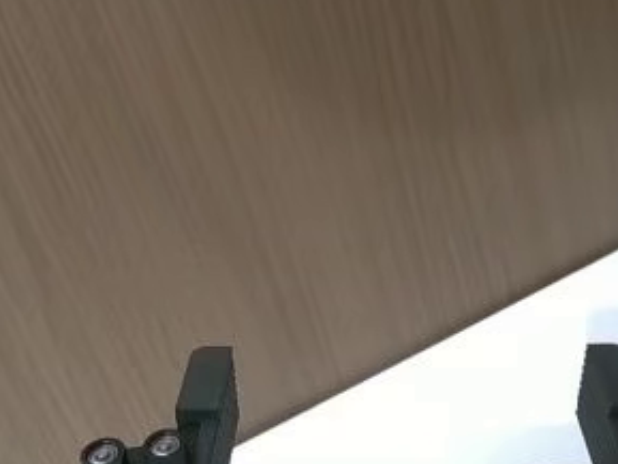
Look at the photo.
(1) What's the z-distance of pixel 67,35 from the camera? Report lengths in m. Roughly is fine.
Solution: Close to 0.34 meters.
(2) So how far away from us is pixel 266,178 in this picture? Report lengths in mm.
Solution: Close to 386 millimeters.
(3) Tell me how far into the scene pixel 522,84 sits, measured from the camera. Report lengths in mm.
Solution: Estimated at 418 millimeters.
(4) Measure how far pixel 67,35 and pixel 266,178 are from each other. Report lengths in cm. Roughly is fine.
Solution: I'd say 10 centimeters.
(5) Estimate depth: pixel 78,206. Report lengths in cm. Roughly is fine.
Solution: I'd say 36 centimeters.
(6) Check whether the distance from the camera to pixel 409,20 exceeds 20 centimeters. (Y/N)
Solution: Y
